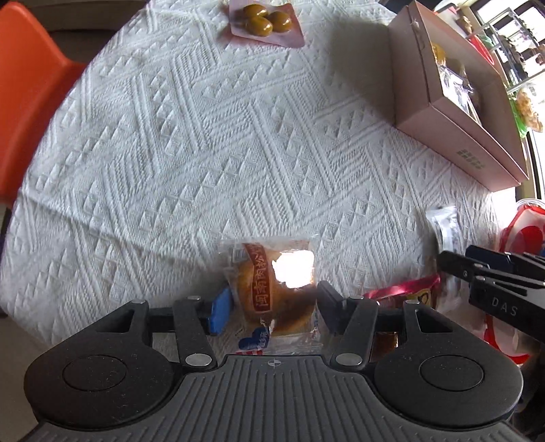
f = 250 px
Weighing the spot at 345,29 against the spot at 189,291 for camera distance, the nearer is the spot at 189,291.
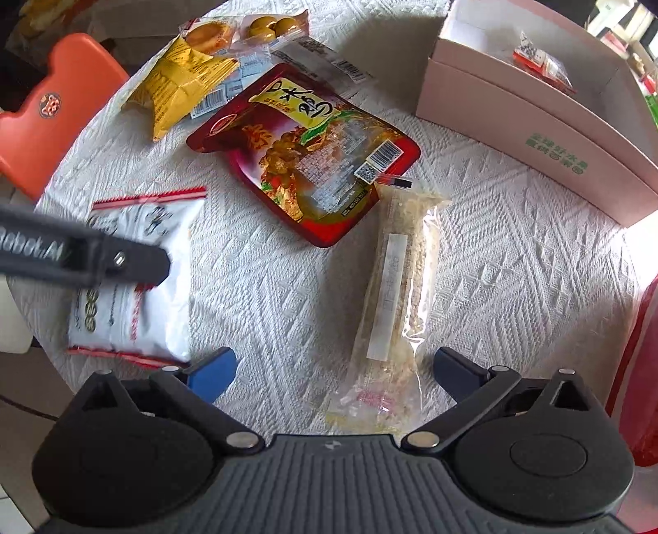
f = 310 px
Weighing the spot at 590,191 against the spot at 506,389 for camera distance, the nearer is the spot at 506,389.
